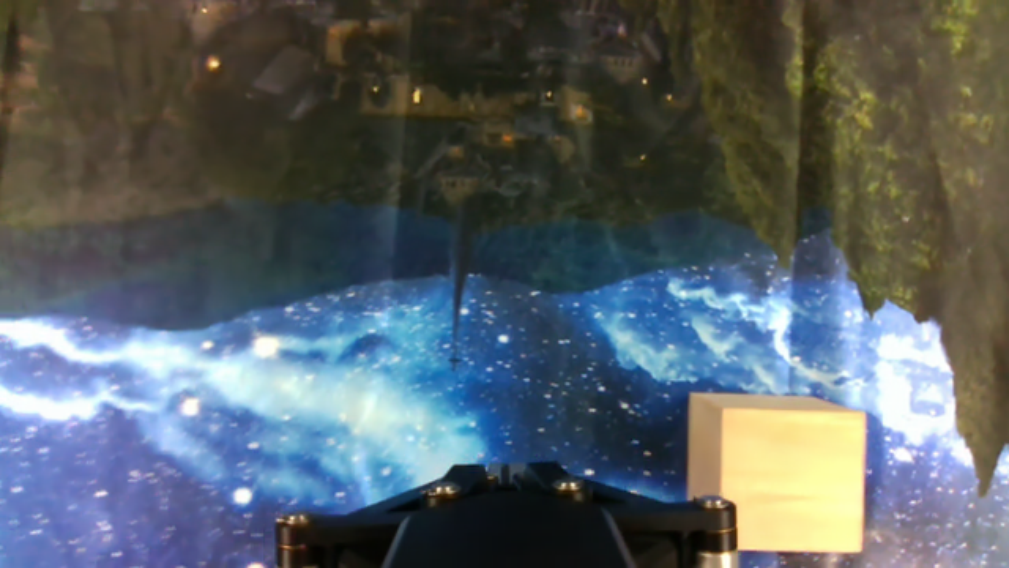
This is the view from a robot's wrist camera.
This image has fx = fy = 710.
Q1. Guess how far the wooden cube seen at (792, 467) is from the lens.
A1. 29.0 cm

